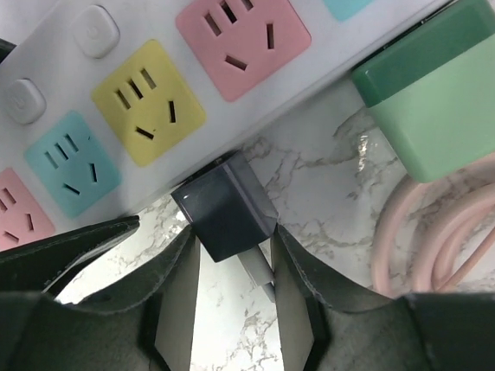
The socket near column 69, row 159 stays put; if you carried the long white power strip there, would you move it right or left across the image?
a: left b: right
a

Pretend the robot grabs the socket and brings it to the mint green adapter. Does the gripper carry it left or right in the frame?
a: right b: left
a

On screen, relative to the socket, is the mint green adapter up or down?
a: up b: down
a

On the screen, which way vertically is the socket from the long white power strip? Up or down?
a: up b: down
b

